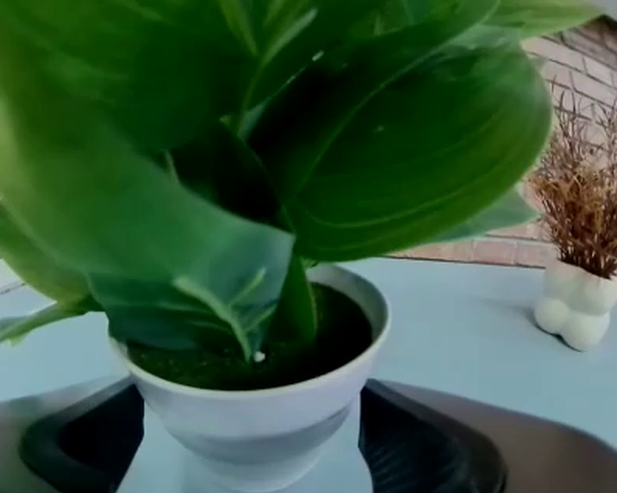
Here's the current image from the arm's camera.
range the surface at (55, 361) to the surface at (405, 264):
0.53 m
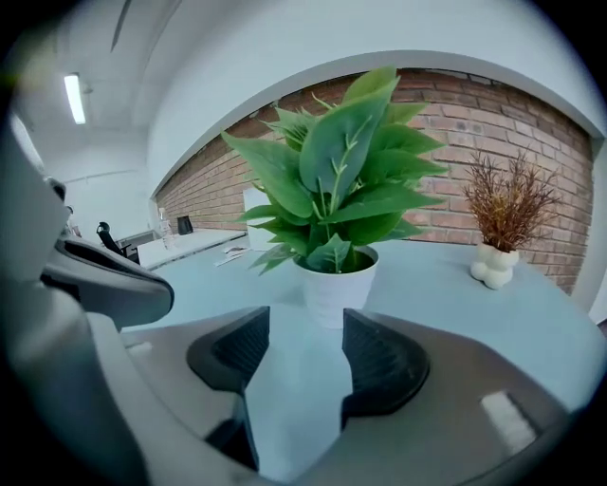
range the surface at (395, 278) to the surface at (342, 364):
0.21 m
